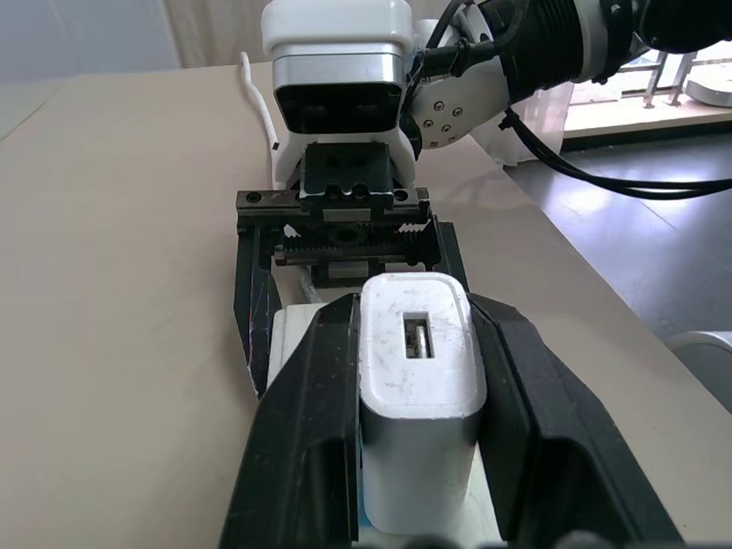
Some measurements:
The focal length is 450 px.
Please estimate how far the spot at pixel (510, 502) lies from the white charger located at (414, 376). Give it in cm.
2.4 centimetres.
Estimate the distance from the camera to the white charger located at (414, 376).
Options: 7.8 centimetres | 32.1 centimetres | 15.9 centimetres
7.8 centimetres
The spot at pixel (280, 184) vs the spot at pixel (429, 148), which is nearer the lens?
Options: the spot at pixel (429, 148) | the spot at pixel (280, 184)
the spot at pixel (280, 184)
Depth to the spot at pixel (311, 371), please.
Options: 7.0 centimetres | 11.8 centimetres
7.0 centimetres
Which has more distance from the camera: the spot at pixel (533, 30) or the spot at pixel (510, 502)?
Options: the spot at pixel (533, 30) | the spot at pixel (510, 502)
the spot at pixel (533, 30)
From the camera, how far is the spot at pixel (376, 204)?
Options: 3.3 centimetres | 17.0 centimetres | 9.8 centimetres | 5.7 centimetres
17.0 centimetres
